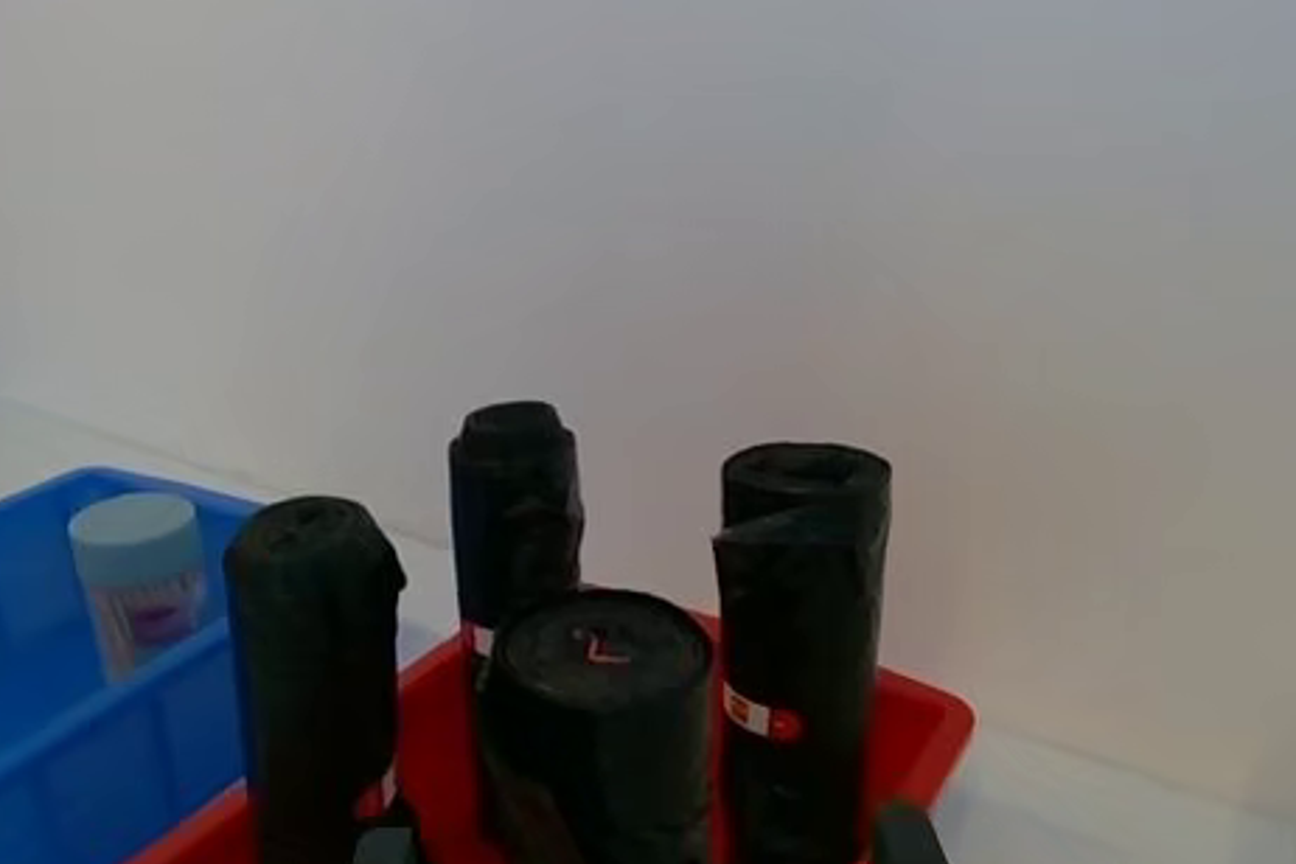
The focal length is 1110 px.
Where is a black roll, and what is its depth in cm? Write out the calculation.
Pixel: (601, 671)
Edge pixels: (503, 840), (705, 840)
Size in the image = 705 − 503 = 202 px
Real size ≈ 4.1 cm
Distance = focal length × real size ÷ size in the image = 1110 × 4.1 ÷ 202 = 22.5 cm
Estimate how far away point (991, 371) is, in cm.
42.1
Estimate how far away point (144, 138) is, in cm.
62.7
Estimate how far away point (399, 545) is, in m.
0.62
